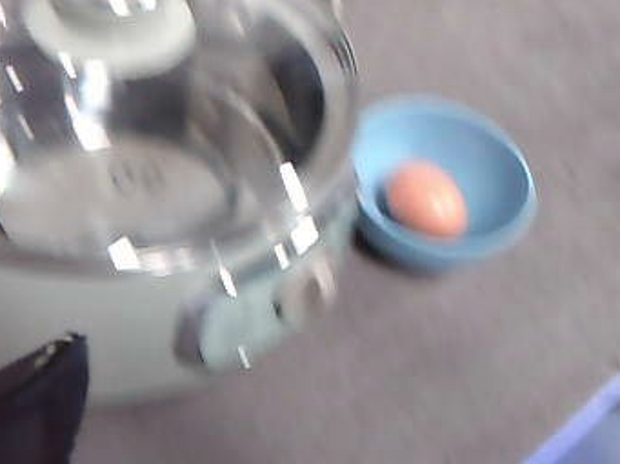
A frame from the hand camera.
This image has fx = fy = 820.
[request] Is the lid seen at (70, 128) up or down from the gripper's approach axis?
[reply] down
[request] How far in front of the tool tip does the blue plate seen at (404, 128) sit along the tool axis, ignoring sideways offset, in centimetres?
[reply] 40.9 centimetres
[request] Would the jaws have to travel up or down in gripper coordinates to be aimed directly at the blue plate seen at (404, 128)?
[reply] down
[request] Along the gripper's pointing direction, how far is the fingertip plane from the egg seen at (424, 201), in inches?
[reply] 13.9 inches
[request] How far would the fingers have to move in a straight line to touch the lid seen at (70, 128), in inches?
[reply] 13.9 inches
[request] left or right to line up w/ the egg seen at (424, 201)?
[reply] right
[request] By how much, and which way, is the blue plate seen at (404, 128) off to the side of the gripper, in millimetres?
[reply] 24 millimetres right
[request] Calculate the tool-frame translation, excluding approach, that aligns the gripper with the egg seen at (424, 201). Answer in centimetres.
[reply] 3.4 centimetres right; 11.2 centimetres down
